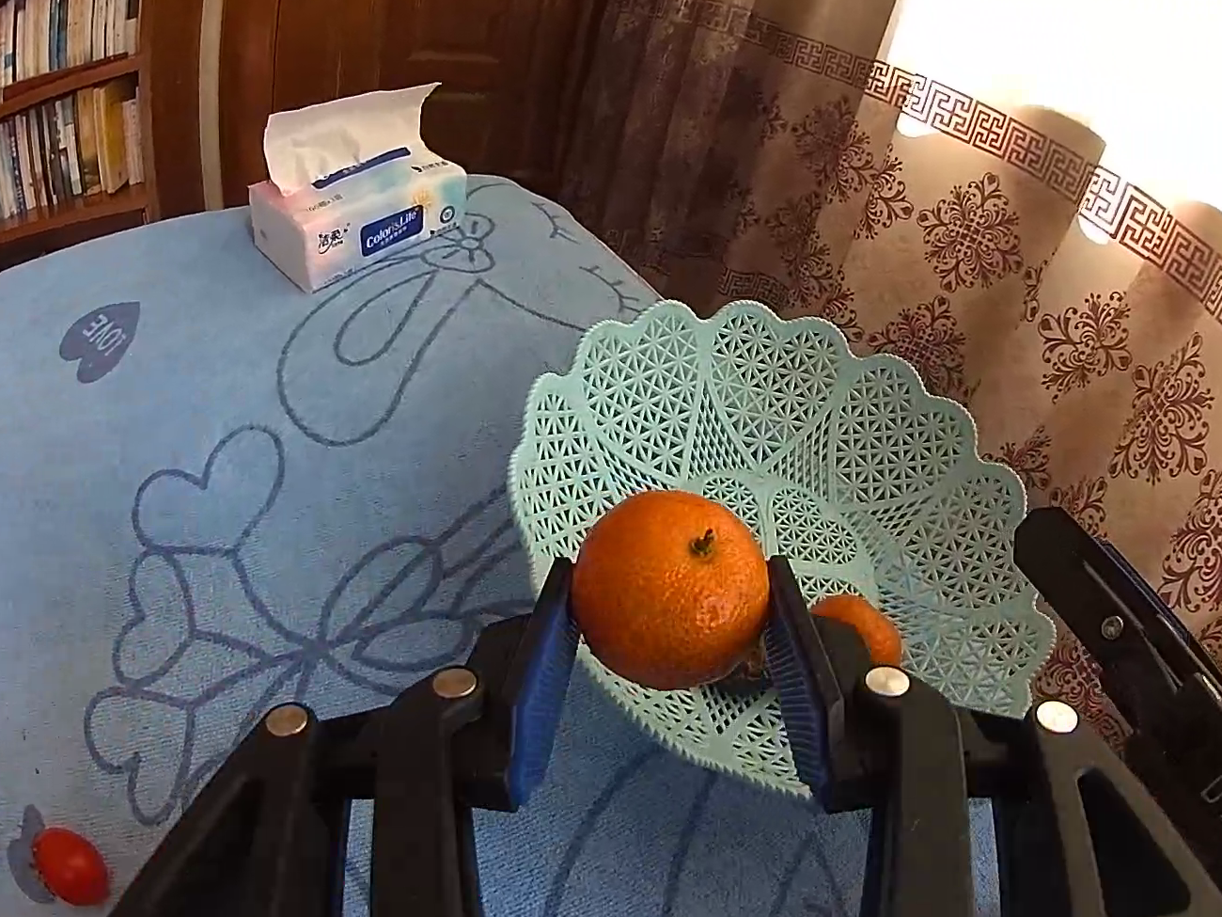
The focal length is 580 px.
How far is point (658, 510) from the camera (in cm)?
10.6
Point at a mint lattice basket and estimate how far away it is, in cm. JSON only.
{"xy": [851, 471], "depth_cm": 27.6}
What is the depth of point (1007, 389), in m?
0.457
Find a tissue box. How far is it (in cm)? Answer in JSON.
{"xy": [375, 209], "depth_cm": 29.8}
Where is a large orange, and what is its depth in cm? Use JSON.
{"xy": [667, 577], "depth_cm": 9.6}
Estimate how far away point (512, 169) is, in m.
1.158
